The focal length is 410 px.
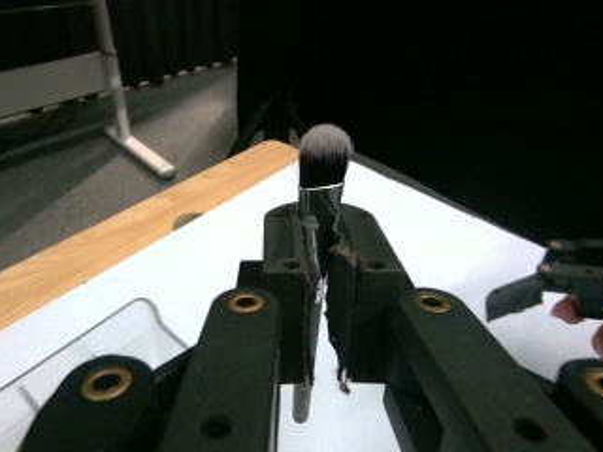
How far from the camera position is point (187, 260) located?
0.43 meters

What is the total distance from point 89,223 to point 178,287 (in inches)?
44.15

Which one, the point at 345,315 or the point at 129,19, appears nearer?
the point at 345,315

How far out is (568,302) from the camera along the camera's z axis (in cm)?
27.4

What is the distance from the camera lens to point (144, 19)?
6.664ft

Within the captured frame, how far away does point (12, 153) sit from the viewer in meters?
1.62

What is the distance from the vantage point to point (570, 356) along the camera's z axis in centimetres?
39.6

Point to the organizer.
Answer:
[55,383]

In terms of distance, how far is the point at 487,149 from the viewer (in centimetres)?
117.3

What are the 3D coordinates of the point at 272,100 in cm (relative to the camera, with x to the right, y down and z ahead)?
(-11.4, -47.8, 155.2)

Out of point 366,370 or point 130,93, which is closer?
point 366,370

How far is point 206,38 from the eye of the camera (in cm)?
239.1

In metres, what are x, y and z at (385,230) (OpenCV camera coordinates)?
(0.102, 0.006, 0.510)

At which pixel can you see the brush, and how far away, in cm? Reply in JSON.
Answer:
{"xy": [325, 157], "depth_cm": 9.4}

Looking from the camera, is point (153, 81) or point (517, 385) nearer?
point (517, 385)

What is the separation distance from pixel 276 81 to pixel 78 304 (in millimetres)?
1291

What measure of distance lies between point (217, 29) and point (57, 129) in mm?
1140

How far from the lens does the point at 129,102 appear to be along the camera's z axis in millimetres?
2083

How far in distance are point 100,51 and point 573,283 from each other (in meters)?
1.69
